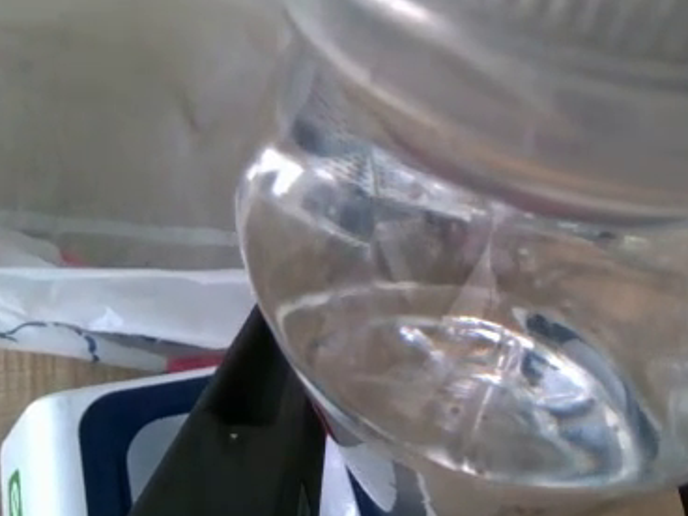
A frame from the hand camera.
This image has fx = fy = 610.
Measured in 3D, the distance from the scanner at pixel (111, 475) to pixel (120, 184) is 16cm.
In camera coordinates, the scanner at pixel (111, 475) has a depth of 21cm.
The depth of pixel (236, 66) is 34cm.
